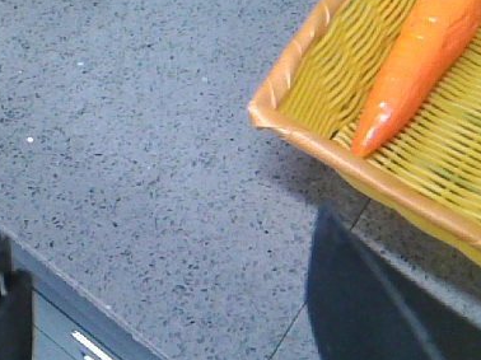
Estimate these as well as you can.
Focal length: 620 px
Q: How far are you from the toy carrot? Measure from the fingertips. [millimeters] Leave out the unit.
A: 303
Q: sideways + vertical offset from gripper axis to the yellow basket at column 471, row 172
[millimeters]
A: right 169 and down 84
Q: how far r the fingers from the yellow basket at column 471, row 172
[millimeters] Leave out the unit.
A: 283
